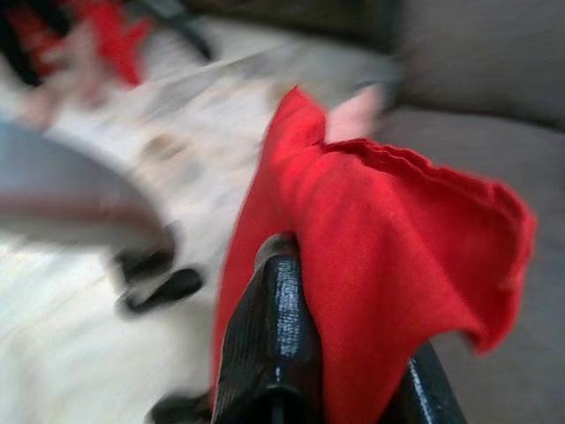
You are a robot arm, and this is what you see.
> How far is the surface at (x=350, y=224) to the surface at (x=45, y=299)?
The 3D distance between the surface at (x=350, y=224) and the surface at (x=45, y=299) comes to 93.6cm.
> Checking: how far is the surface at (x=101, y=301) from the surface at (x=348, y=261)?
The surface at (x=101, y=301) and the surface at (x=348, y=261) sit about 86.3cm from each other.
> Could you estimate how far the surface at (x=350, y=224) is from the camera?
The depth of the surface at (x=350, y=224) is 6.8cm.
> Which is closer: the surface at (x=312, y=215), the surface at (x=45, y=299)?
Of the surface at (x=45, y=299) and the surface at (x=312, y=215), the one nearer the lens is the surface at (x=312, y=215).
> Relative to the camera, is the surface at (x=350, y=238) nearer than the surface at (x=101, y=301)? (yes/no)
yes
